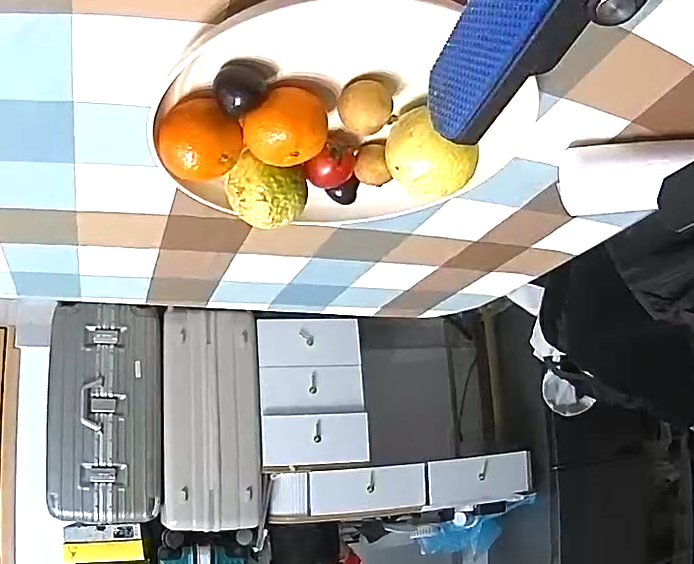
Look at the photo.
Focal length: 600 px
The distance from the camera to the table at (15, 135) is 11.2 inches.
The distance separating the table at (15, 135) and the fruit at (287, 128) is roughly 6.1 inches.
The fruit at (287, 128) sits 10.6 inches from the camera.
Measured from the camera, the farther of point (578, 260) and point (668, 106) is point (578, 260).
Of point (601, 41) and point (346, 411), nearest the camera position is point (601, 41).
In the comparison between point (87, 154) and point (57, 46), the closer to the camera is point (57, 46).
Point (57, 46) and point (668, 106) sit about 13.8 inches from each other.
